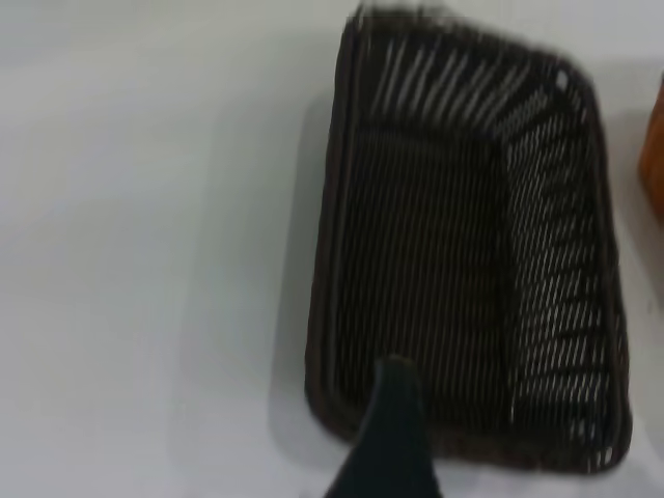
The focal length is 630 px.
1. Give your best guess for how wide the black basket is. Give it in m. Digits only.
0.199
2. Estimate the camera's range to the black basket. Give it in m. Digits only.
0.493
